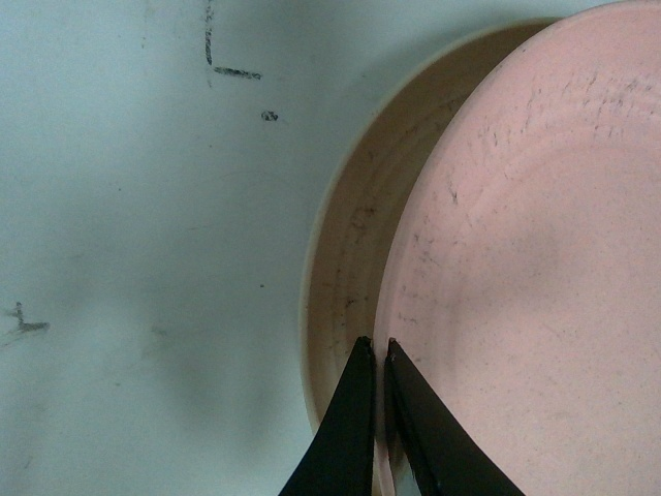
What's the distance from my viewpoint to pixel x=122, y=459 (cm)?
Roughly 13.1 cm.
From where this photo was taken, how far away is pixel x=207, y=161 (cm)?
Roughly 14.2 cm.
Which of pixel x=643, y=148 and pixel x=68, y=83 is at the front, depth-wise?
Pixel x=68, y=83.
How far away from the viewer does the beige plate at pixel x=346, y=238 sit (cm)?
Roughly 14.2 cm.
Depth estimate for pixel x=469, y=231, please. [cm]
Roughly 12.7 cm.
